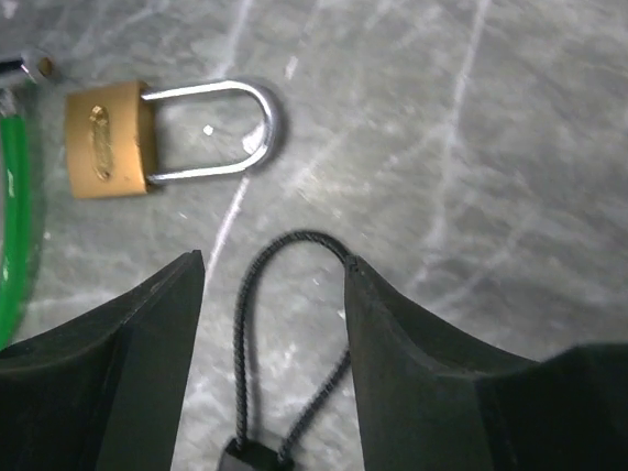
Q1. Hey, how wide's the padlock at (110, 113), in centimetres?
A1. Probably around 4.7 centimetres.

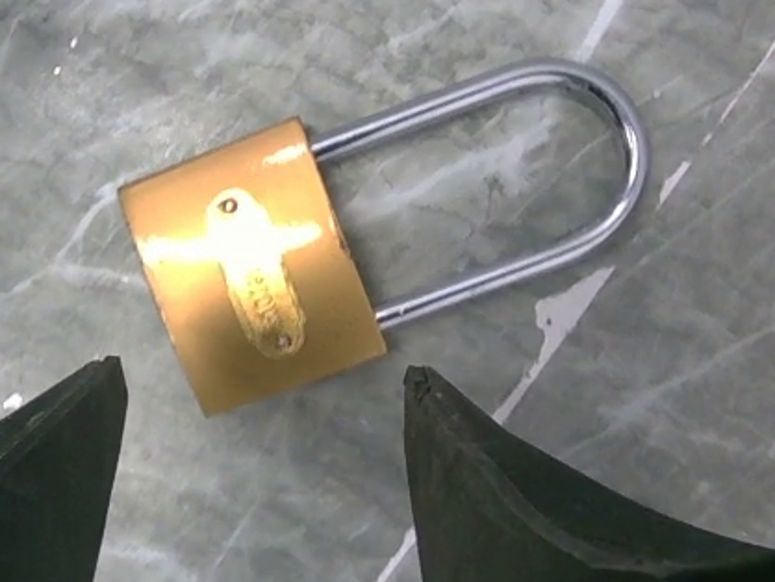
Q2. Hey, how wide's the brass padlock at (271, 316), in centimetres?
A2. Probably around 4.8 centimetres.

